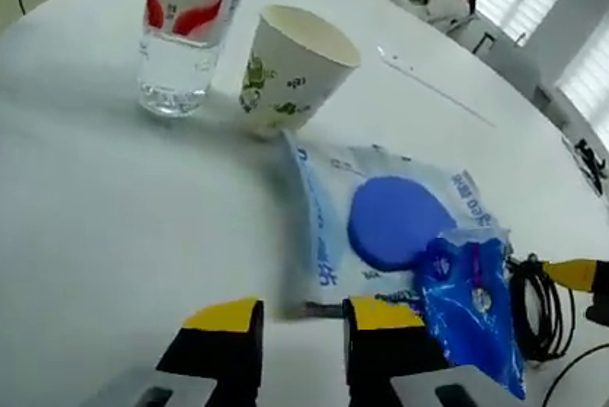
the paper cup width (real):
6.0 cm
camera range to the smaller blue tissue packet at pixel (459, 283):
18.6 cm
